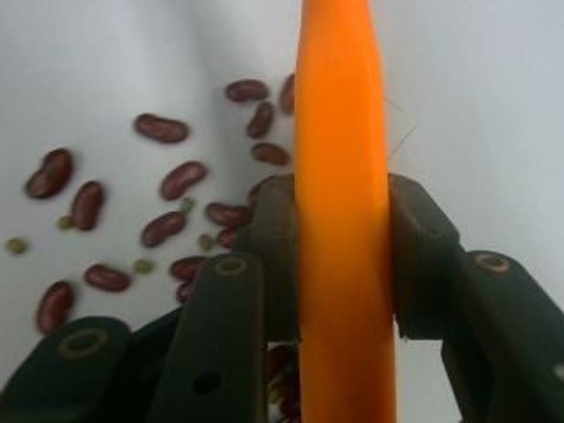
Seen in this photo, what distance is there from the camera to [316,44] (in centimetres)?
7.9

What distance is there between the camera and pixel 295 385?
0.132m

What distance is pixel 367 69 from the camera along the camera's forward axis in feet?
0.259

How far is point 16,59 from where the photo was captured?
130 mm

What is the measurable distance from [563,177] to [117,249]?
0.203 m

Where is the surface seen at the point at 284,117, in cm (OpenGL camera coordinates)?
(0.1, 3.6, -14.9)

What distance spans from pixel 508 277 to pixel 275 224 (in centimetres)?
4.3

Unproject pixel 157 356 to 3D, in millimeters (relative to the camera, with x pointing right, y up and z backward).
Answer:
(-21, -25, -68)

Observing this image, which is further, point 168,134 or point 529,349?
point 168,134

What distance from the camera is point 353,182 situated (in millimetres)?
76

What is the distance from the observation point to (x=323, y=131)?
0.078m

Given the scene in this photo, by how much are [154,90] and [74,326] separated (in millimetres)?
98

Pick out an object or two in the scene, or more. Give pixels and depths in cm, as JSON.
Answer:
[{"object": "small hand brush", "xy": [342, 221], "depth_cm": 7.6}]

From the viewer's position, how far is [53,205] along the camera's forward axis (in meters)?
0.128

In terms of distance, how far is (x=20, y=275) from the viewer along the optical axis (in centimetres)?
12.4

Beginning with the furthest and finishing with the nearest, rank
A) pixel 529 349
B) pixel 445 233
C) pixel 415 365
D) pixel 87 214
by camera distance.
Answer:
pixel 415 365 > pixel 87 214 > pixel 445 233 > pixel 529 349

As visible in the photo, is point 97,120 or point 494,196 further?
point 494,196

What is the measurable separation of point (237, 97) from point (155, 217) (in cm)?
5.3
